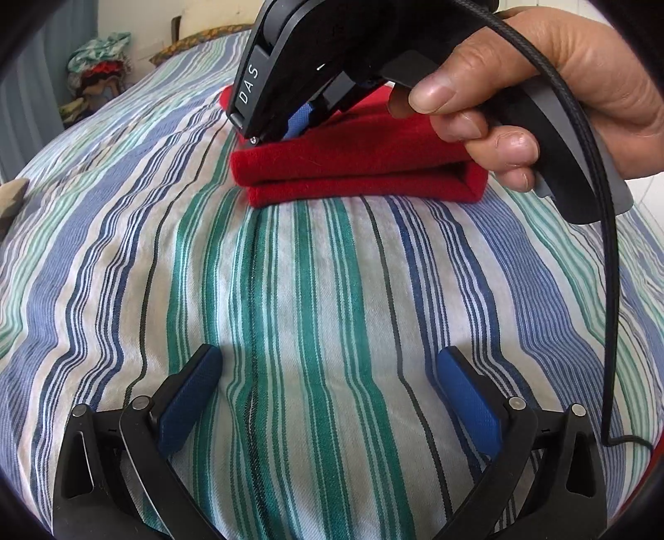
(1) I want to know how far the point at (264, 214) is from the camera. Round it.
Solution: 5 inches from the camera.
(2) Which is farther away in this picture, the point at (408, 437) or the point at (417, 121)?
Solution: The point at (417, 121), it's more distant.
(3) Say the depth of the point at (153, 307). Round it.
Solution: I'd estimate 4 inches.
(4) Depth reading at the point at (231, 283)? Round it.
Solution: Approximately 4 inches.
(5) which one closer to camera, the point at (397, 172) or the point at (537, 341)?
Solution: The point at (537, 341).
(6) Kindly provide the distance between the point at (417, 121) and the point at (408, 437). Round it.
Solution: About 7 inches apart.
